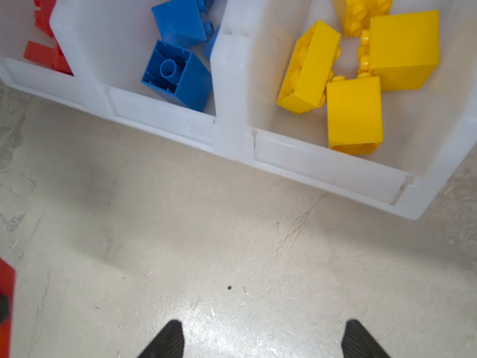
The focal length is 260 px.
**If you packed items into a bag while scanning the picture left to right, would the yellow brick near <354, 96> go in after the blue lego near <178, 14>?**
yes

**From the camera's view, which side of the yellow lego near <316, 52> should you push, left or right, to slide it away from the blue lego near <178, 14>?**
left

